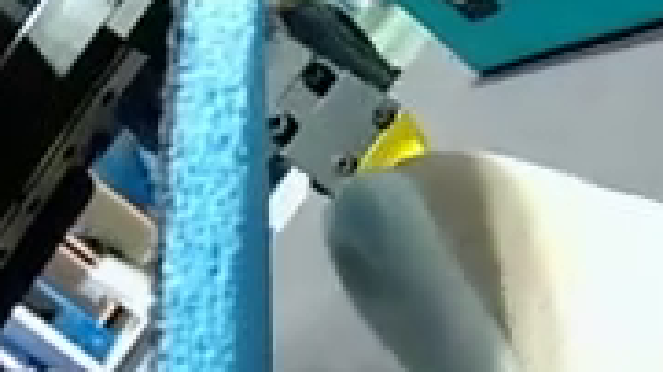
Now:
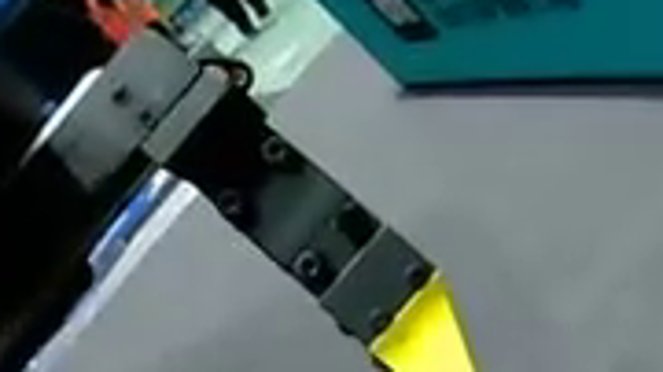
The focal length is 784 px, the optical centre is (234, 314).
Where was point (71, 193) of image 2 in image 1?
[47, 80]
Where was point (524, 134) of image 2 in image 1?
[589, 90]
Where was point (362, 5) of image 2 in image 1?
out of view
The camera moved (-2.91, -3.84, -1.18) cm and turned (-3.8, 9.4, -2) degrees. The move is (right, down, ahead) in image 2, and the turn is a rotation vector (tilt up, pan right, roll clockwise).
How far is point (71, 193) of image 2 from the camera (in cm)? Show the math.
Match in image 1: (47, 80)
Lens distortion: too large to triangulate
Depth by eye ≈ 15.8 cm
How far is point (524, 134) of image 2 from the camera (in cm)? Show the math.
Match in image 1: (589, 90)
Lens distortion: too large to triangulate
Depth by eye ≈ 39.2 cm
